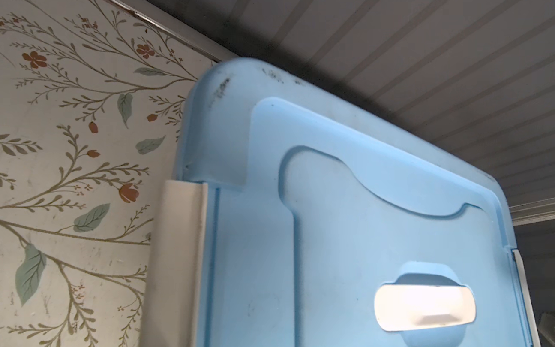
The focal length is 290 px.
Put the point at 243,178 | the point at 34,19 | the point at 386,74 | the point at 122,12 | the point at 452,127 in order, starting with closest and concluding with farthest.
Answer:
the point at 243,178, the point at 34,19, the point at 122,12, the point at 386,74, the point at 452,127

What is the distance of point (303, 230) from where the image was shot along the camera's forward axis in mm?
143

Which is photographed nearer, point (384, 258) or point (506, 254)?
point (384, 258)

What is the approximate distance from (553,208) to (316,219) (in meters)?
0.839

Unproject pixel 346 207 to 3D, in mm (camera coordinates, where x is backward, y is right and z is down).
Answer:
(-163, 40, 19)

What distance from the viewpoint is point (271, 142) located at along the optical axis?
149 mm

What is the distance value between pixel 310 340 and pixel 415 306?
0.084m

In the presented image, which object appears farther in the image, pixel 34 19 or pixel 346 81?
pixel 346 81

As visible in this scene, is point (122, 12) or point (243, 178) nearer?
point (243, 178)

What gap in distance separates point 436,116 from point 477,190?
0.251 metres

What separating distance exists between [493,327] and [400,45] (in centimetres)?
31.3

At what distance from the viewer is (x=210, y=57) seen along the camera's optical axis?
38.2cm

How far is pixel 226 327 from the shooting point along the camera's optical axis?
109mm

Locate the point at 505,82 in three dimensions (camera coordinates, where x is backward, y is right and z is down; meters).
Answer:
(-0.396, 0.322, -0.118)

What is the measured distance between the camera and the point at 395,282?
16.6cm

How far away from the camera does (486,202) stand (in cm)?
26.2

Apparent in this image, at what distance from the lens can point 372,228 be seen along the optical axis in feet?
0.556

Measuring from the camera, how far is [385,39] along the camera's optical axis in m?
0.370

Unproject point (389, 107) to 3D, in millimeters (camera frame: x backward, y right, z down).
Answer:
(-470, 184, -99)

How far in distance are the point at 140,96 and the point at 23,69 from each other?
3.40 inches

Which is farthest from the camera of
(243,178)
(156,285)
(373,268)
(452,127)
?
(452,127)

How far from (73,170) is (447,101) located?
0.484 meters

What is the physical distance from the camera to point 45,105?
0.873 feet
